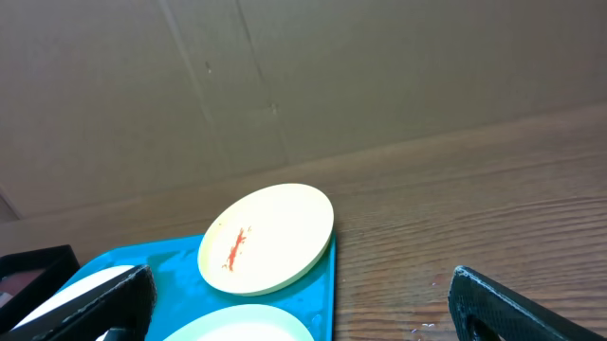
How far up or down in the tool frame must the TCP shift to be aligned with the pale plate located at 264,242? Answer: down 7.6 inches
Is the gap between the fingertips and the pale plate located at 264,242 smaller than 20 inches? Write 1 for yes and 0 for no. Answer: 1
